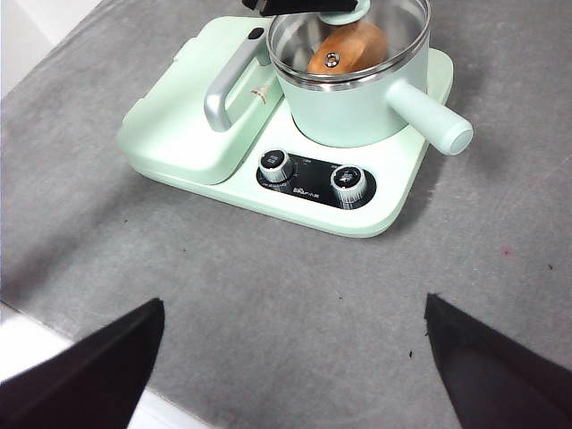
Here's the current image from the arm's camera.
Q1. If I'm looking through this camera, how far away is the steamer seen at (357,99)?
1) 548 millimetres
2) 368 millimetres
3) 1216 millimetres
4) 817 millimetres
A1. 2

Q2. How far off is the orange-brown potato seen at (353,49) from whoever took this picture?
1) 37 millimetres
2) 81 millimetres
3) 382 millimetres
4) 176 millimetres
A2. 3

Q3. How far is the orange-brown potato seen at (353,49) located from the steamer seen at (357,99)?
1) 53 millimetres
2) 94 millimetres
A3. 1

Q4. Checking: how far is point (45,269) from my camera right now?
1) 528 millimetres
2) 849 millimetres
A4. 1

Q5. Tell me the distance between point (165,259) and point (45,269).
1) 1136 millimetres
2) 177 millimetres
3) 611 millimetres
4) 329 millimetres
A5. 2

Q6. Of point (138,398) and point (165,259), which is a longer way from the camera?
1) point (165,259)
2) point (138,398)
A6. 1

